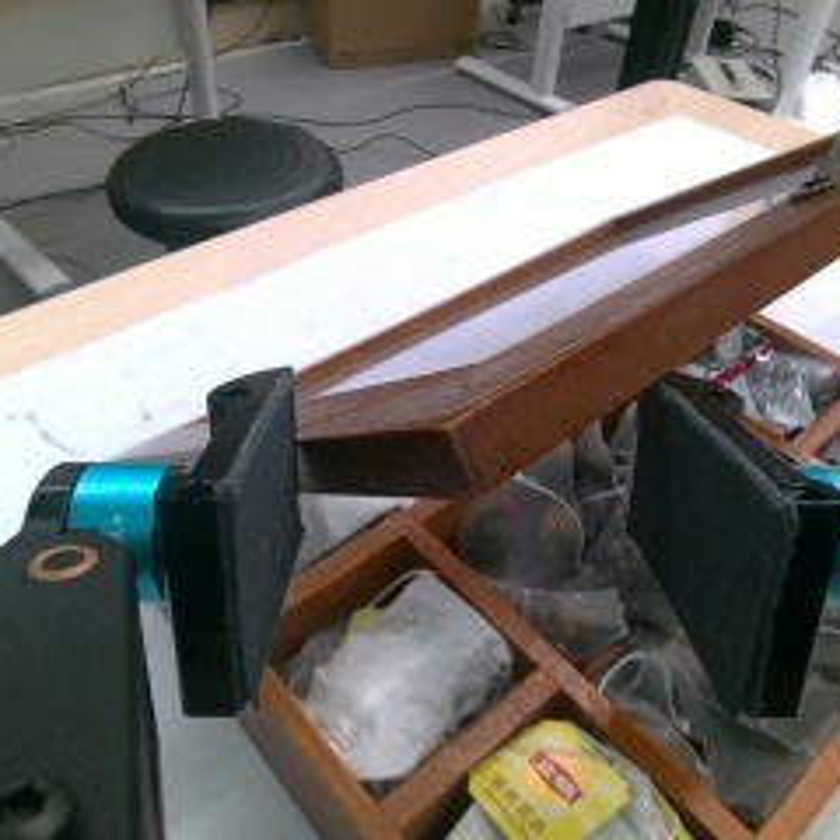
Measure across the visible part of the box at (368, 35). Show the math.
Real size ≈ 56.6 cm
Opposite edges: (309, 35), (474, 35)
Size in pixels = 474 - 309 = 165 px
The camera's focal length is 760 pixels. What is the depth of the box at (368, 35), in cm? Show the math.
Distance = focal length * real size / size in pixels = 760 * 56.6 / 165 = 260.7 cm
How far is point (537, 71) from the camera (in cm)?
227.7
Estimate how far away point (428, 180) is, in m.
0.551
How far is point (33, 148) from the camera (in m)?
1.995
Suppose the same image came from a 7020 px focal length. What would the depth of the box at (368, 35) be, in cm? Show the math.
Distance = focal length * real size / size in pixels = 7020 * 56.6 / 165 = 2408.1 cm
